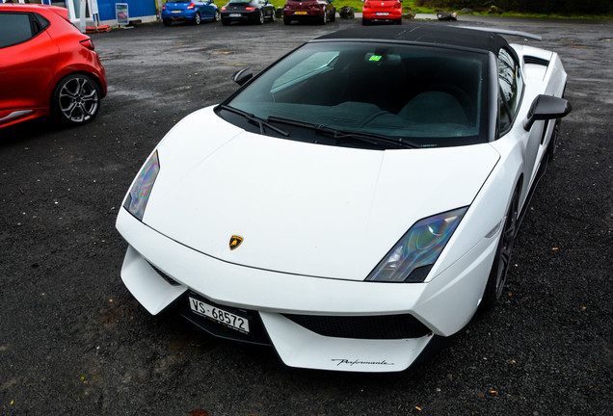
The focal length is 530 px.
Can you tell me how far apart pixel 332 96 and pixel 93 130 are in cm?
408

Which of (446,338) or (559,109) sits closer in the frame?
(446,338)

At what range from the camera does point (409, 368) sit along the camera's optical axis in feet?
6.94

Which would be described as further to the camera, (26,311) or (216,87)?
(216,87)

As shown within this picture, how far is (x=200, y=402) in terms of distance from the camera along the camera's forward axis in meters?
2.22

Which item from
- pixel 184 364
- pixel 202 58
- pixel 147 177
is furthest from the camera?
pixel 202 58

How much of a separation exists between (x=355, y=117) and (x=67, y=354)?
1.94 meters

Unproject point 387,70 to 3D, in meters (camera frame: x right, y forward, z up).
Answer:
(0.52, 3.36, 0.87)

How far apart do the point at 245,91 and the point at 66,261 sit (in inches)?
63.0

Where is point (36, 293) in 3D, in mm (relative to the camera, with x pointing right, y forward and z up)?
(-1549, 3023, -489)

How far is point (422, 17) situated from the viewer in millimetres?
28438

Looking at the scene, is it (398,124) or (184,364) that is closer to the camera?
(184,364)

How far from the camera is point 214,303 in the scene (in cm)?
223

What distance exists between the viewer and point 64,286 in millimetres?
3088

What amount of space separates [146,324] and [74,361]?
0.38 metres

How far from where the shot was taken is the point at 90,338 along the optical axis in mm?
2621

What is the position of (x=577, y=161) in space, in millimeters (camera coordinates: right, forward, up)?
(2644, 5141, 456)

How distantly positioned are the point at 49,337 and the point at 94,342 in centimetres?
25

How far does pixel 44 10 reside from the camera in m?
6.30

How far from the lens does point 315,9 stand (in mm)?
22688

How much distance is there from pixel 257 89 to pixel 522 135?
5.57 ft

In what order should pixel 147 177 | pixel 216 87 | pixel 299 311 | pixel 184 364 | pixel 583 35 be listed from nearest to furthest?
pixel 299 311, pixel 184 364, pixel 147 177, pixel 216 87, pixel 583 35

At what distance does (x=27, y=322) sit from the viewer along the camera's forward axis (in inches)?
109
